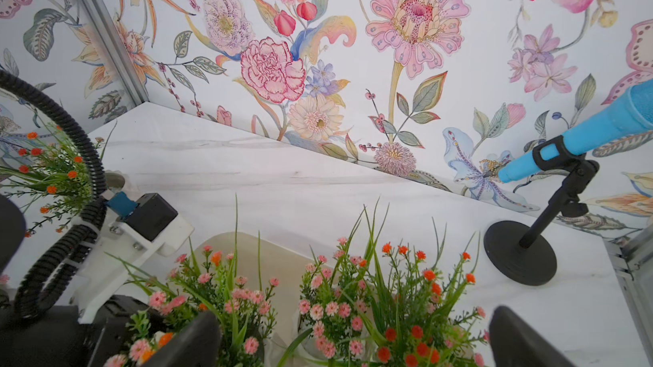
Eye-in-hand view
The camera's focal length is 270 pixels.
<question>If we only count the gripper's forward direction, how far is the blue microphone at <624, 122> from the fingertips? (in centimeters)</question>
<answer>22.1 centimeters</answer>
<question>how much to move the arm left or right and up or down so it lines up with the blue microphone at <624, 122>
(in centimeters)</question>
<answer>right: 29.1 centimeters, up: 0.9 centimeters</answer>
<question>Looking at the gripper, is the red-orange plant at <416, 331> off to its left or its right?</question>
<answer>right</answer>
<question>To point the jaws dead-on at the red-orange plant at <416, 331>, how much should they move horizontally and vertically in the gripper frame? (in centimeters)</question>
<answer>right: 5.3 centimeters, down: 11.6 centimeters</answer>
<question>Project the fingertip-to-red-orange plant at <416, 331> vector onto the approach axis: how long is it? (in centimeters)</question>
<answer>8.3 centimeters</answer>
